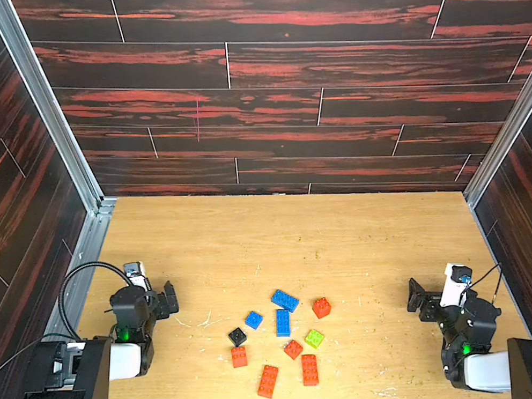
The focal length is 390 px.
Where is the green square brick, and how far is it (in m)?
(313, 338), 0.926 m
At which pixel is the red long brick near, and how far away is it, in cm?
(265, 388), 85.3 cm
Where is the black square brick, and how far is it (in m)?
(237, 335), 0.924 m
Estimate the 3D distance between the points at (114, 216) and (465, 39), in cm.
104.2
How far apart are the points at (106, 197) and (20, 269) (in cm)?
42.5
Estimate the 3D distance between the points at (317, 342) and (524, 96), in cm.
78.5
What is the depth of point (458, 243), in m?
1.129
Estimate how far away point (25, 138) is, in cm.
92.5
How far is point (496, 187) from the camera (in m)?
1.157
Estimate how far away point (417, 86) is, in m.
0.953
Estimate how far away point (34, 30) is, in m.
0.861
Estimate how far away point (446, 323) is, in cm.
79.8
